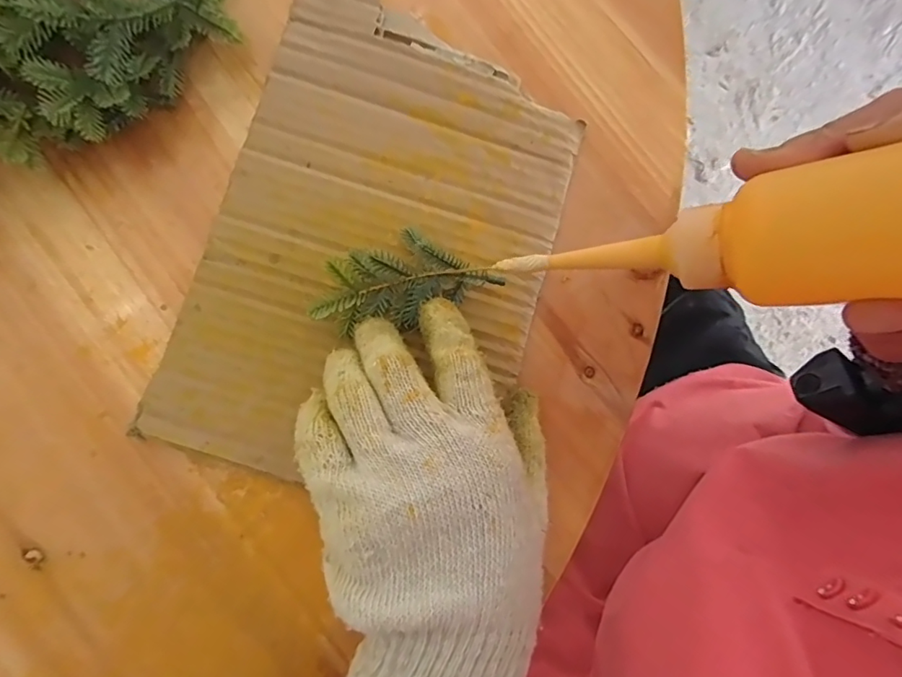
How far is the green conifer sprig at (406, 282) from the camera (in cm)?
24.8
